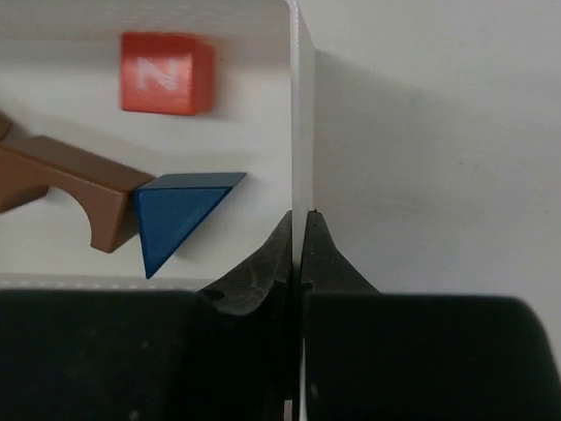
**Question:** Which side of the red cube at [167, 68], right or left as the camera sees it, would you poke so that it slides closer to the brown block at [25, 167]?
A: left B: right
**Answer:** B: right

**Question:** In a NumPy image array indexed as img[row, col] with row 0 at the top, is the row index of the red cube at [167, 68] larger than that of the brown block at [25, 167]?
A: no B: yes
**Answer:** A: no

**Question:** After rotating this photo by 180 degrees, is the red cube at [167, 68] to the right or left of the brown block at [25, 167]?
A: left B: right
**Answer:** A: left

